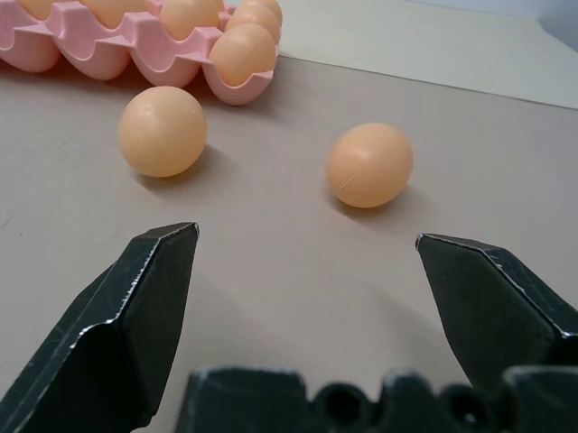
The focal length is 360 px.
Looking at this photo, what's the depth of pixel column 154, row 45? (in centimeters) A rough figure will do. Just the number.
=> 22
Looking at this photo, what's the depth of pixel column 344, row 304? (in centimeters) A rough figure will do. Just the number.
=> 13
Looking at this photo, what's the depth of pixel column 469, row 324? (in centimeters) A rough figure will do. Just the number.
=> 8
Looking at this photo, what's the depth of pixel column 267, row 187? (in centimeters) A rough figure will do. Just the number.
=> 18
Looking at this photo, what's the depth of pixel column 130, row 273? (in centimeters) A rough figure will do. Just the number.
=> 6
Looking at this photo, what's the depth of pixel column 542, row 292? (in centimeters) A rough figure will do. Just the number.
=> 6
